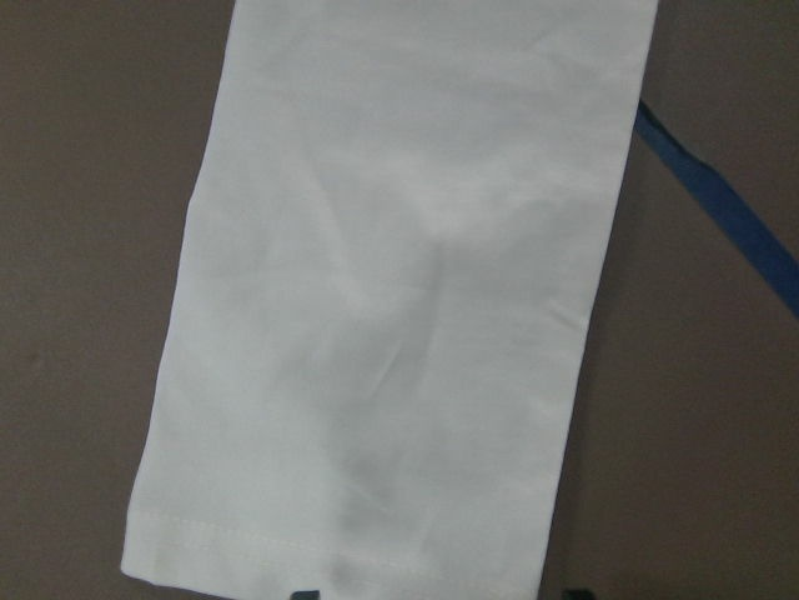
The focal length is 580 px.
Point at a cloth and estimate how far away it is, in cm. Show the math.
Location: (403, 203)
Endpoints: (183, 247), (586, 328)
Size in the image = √((586 − 183)² + (328 − 247)²) = 411 px
Real size ≈ 12.4 cm
Depth = focal length × real size ÷ size in the image = 580 × 12.4 ÷ 411 = 17.5 cm
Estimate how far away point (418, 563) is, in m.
0.162
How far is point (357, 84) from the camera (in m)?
0.180
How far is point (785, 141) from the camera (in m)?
0.164
